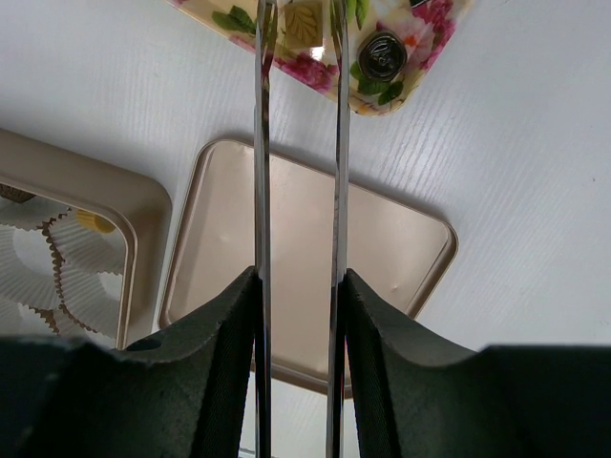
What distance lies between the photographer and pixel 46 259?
290 millimetres

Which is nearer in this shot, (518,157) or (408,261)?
(518,157)

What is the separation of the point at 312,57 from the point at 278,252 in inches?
5.30

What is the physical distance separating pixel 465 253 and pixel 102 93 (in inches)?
10.52

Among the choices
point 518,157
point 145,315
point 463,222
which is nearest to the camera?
point 518,157

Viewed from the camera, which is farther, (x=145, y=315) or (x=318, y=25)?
(x=145, y=315)

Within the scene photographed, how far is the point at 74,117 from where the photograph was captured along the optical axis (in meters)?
0.244

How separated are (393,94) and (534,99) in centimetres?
8.5

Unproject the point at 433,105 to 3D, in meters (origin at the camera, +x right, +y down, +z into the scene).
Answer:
(0.077, -0.075, 0.225)

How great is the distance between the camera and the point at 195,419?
0.063 meters

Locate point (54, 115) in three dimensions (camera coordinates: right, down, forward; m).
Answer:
(-0.166, -0.074, 0.244)

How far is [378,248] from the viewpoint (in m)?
0.271

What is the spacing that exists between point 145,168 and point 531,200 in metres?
0.262

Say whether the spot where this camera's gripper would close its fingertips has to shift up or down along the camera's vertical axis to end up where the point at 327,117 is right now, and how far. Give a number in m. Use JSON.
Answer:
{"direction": "up", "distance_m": 0.087}

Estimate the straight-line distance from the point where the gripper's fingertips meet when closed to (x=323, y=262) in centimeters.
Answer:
13.1

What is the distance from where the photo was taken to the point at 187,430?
64mm

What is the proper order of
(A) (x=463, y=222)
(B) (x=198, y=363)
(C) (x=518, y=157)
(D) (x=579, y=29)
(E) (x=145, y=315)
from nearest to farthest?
(B) (x=198, y=363)
(D) (x=579, y=29)
(C) (x=518, y=157)
(A) (x=463, y=222)
(E) (x=145, y=315)

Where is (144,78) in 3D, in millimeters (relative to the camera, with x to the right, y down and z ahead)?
(-101, -93, 230)

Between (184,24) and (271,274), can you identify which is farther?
(271,274)

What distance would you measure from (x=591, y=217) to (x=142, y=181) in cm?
30.3

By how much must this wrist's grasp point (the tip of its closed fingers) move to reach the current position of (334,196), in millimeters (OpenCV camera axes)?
(21, -40, 104)

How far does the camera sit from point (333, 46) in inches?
8.37

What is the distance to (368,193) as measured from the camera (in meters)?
0.252

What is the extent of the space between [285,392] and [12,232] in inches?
10.27

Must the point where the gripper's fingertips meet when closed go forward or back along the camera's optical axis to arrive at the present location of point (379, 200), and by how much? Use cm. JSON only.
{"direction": "forward", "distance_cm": 10.4}

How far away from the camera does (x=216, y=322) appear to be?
9.1cm

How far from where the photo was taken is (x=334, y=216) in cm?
25.8
